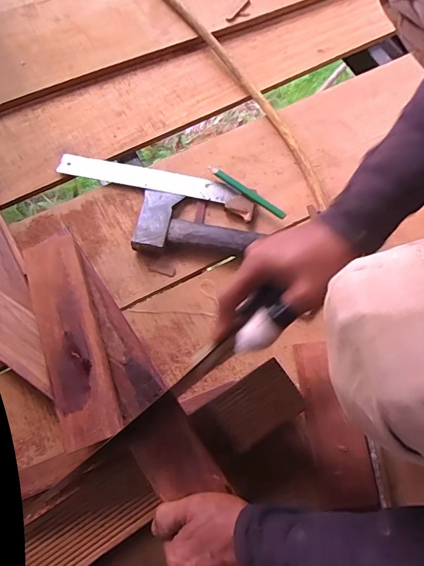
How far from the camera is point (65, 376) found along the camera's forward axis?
1.420ft

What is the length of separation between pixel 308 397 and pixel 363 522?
0.679ft

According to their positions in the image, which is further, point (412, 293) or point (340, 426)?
point (340, 426)

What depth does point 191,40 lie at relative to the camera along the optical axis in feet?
2.295

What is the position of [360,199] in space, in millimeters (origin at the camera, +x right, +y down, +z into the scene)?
(118, -66, 315)

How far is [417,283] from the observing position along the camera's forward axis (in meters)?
0.200

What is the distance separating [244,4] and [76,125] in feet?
1.247

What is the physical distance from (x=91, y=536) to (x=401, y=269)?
40.1cm

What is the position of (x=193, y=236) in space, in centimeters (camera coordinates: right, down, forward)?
(-2.5, -6.5, 55.3)

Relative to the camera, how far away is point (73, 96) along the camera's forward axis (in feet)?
2.186

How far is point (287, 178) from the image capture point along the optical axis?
615 millimetres

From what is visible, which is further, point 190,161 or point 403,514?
point 190,161

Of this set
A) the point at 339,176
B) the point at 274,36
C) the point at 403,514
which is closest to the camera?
the point at 403,514

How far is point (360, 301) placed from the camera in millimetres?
211

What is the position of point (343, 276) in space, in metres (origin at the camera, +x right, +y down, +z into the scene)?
(0.077, -0.004, 0.233)

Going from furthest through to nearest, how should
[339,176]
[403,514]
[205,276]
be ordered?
1. [339,176]
2. [205,276]
3. [403,514]

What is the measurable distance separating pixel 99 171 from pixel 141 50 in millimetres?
254

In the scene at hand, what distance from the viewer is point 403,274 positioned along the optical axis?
20.6 centimetres

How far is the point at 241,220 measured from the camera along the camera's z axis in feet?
1.916

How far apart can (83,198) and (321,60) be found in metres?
0.484

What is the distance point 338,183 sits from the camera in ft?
2.008

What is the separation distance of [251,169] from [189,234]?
15.8cm

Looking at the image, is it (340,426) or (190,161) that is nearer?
(340,426)
